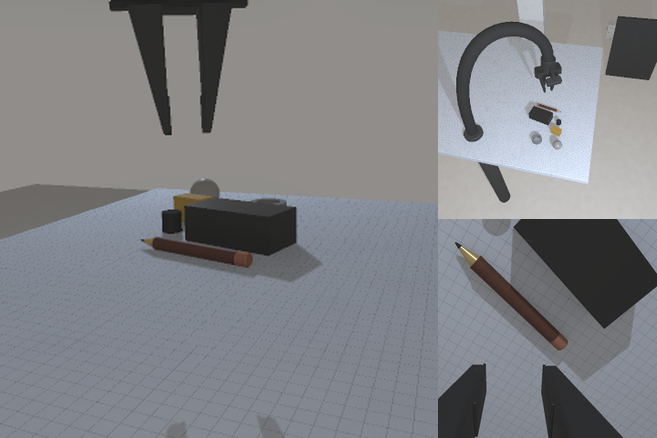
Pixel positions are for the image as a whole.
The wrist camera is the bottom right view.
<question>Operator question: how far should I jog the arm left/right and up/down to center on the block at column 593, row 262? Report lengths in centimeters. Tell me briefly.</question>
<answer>Roughly 5.8 cm to the right and 5.1 cm up.</answer>
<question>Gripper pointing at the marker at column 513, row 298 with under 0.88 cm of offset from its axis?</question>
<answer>no</answer>
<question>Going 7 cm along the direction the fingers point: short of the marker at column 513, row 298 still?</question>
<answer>yes</answer>
